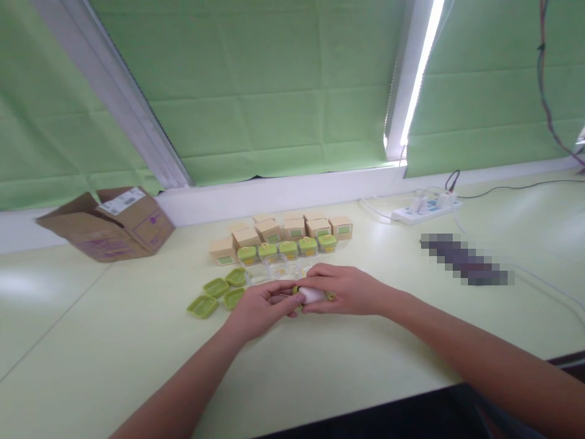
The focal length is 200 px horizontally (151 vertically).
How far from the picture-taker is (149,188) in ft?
2.357

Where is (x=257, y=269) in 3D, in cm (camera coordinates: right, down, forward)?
(-7.7, 14.8, 44.2)

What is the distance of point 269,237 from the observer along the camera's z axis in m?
0.531

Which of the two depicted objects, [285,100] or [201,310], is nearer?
[201,310]

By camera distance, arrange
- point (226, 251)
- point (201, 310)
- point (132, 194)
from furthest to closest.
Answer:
1. point (132, 194)
2. point (226, 251)
3. point (201, 310)

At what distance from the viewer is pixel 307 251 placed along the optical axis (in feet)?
1.518

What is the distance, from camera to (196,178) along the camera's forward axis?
0.731 meters

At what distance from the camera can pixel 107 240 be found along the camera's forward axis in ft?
1.641

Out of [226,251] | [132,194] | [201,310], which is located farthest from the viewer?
[132,194]

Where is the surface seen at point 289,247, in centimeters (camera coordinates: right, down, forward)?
(-0.6, 8.7, 45.7)

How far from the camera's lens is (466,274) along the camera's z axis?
0.366 m

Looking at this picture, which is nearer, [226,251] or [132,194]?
[226,251]

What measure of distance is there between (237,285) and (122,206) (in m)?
0.400

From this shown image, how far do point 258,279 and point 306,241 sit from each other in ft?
0.502

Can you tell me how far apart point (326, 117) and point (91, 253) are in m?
0.844

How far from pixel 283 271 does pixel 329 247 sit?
131 mm

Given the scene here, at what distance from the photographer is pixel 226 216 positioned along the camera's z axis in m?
0.860

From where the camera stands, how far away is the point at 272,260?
0.464 m

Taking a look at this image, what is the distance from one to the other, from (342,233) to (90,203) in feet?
1.965

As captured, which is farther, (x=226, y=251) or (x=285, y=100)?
(x=285, y=100)

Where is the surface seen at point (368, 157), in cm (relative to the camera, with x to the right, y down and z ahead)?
(28.5, -30.5, 73.4)

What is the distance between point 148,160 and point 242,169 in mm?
273

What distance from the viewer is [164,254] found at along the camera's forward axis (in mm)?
555
